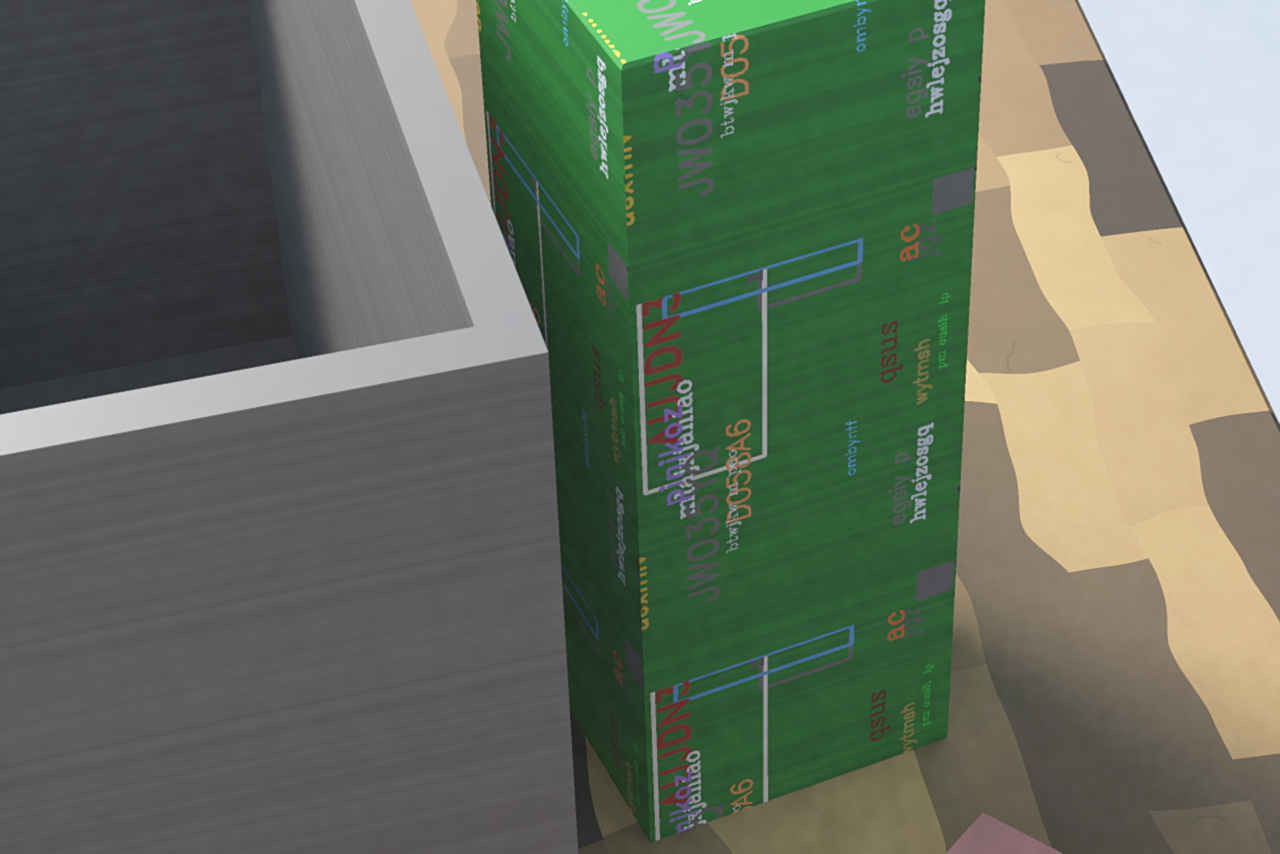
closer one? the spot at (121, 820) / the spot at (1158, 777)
The spot at (121, 820).
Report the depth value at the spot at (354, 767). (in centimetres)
51.1 cm.
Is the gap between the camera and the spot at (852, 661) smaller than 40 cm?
No.
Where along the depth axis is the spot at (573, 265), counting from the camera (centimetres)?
61.4 cm.
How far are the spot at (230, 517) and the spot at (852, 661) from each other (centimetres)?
23.5 cm.
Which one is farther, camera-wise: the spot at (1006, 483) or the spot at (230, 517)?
The spot at (1006, 483).
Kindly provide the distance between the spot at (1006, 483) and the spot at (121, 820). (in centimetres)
32.4 cm.
